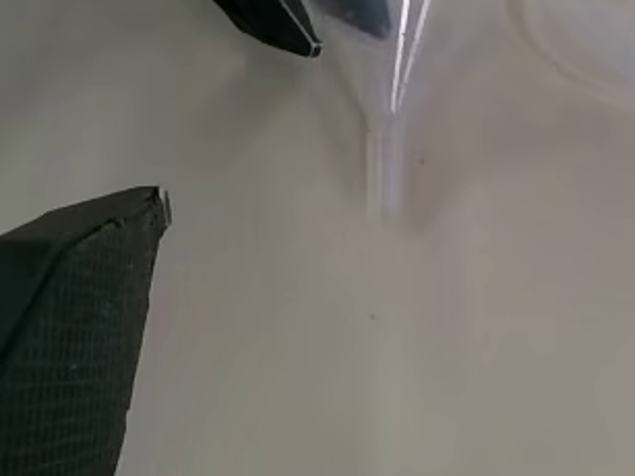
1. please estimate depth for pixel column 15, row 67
Approx. 0.292 m.
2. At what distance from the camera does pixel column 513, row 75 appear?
Approx. 0.292 m.
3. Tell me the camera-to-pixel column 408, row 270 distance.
Approx. 0.249 m.
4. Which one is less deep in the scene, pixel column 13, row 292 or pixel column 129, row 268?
Pixel column 13, row 292.
